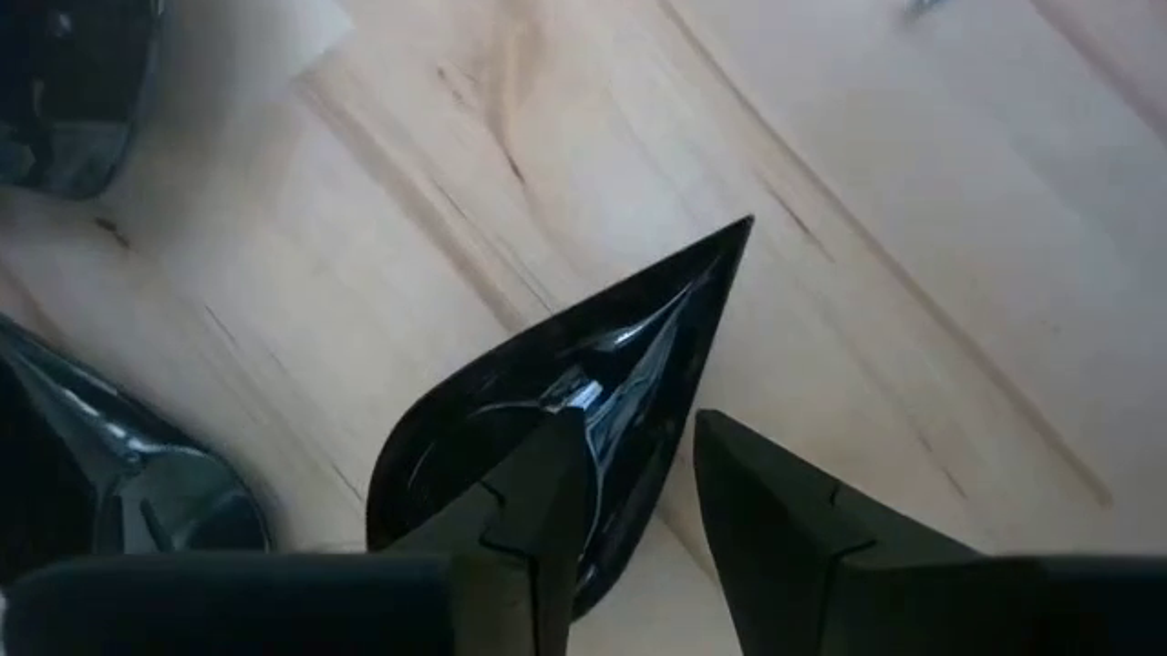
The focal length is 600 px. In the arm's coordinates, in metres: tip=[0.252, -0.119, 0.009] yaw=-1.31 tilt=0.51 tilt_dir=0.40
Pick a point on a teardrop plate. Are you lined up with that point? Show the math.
Teardrop plate: at (546, 372)
Spot straight below the gripper: (639, 432)
Offset right in the picture ~ -0.018 m
Offset up in the picture ~ 0.011 m
Picture right, in the arm's axes = (cos(yaw), sin(yaw)) = (cos(-1.31), sin(-1.31)) = (0.258, -0.966)
Picture up, in the arm's axes = (-sin(yaw), cos(yaw)) = (0.966, 0.258)
Move = offset right * picture right + offset up * picture up = -0.018 * (0.258, -0.966) + 0.011 * (0.966, 0.258) = (0.006, 0.020) m
Target = tip + move = (0.252, -0.119) + (0.006, 0.020) = (0.258, -0.099) m
Distance to move = sqrt(0.006**2 + 0.020**2) = 0.021 m
Lined up (within 0.02 m)? 0.021 >= 0.02, so no
